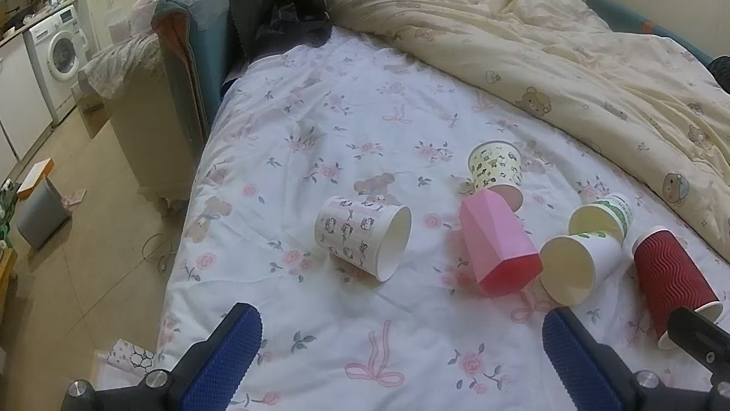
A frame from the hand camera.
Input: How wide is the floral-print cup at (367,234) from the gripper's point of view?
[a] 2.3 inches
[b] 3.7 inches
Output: [a]
